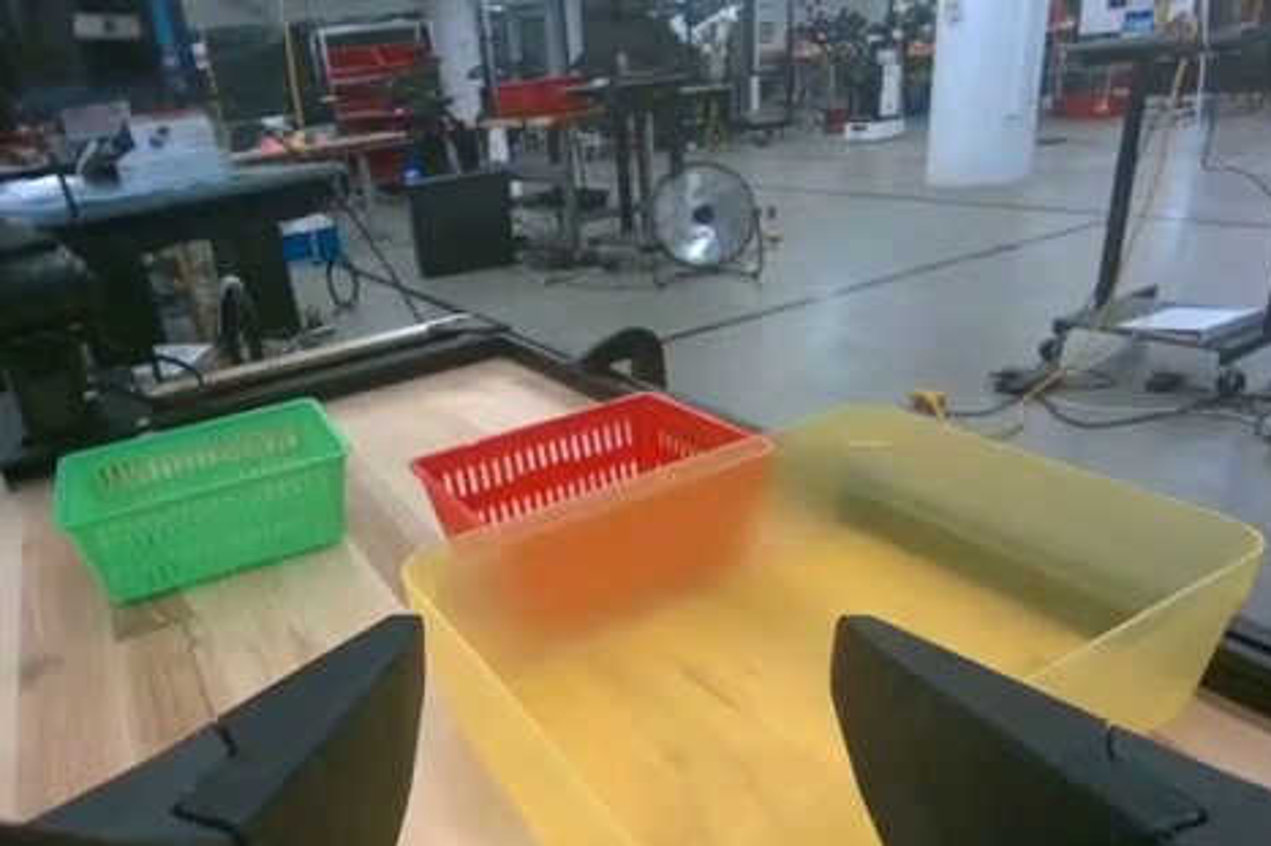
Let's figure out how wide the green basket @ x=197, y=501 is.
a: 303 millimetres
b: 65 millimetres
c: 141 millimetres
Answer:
c
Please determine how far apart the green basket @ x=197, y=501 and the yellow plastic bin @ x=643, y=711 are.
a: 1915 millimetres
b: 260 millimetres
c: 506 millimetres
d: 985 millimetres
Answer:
b
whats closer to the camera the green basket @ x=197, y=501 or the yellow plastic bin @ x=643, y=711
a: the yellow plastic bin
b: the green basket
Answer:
a
